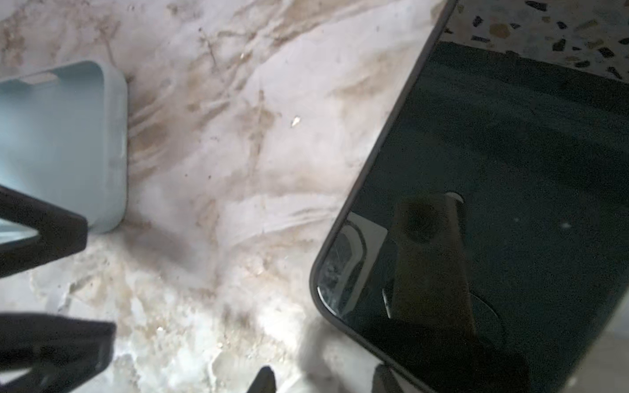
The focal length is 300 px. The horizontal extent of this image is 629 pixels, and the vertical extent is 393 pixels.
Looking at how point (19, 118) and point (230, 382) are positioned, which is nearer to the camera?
point (230, 382)

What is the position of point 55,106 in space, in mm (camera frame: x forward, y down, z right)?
(161, -43, -133)

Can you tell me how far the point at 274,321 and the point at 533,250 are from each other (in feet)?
0.28

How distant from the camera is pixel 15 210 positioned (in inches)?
4.45

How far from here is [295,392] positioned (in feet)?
0.35

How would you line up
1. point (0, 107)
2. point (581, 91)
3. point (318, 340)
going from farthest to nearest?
1. point (0, 107)
2. point (318, 340)
3. point (581, 91)

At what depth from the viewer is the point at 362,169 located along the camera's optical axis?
101 mm

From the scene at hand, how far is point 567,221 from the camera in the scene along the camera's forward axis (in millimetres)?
76

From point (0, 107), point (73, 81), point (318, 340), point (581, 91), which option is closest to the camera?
point (581, 91)

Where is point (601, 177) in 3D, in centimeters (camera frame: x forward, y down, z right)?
(7.4, -0.5, 7.4)

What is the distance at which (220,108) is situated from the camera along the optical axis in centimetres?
12.7

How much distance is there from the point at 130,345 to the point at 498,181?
157 millimetres

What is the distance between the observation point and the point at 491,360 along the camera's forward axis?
80 mm

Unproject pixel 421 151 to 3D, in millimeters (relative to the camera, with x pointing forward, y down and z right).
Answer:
(91, -13, 33)

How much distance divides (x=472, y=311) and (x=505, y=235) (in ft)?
0.07

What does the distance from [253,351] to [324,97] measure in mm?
94

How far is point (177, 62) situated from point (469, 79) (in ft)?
0.39

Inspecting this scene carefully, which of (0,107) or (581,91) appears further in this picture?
(0,107)

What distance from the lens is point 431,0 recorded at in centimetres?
10.2

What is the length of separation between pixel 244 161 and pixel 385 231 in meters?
0.06

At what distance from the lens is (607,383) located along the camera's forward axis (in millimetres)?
77

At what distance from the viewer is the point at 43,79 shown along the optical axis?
15.9cm

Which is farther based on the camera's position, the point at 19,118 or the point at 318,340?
the point at 19,118
